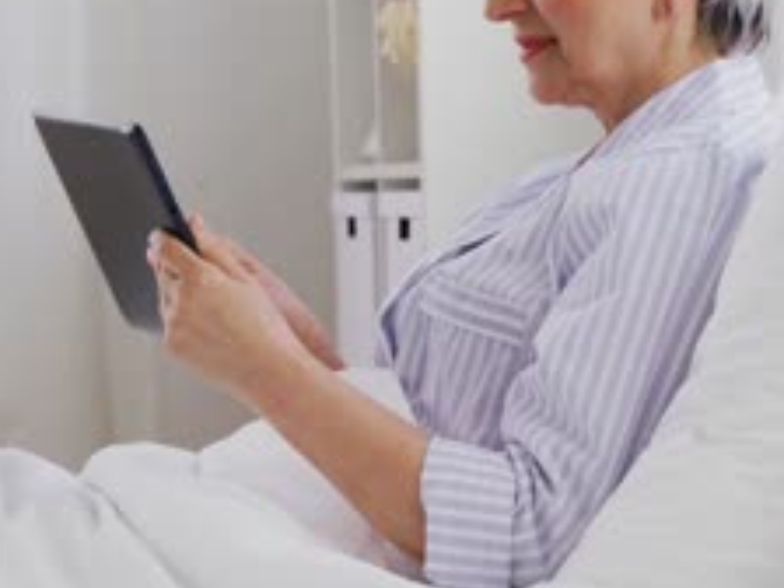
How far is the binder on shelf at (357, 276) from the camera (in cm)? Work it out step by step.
Edges: (353, 188), (357, 365)
Physical span ≈ 25.5 cm
Span in the image = √((357 - 353)² + (365 - 188)²) = 177 px
Focal length ≈ 2210 px
Distance = focal length · physical span / span in the image = 2210 · 25.5 / 177 = 318.4 cm
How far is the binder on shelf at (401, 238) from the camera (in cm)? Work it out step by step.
Edges: (383, 188), (385, 301)
Physical span ≈ 15.1 cm
Span in the image = √((385 - 383)² + (301 - 188)²) = 113 px
Distance = focal length · physical span / span in the image = 2210 · 15.1 / 113 = 295.3 cm
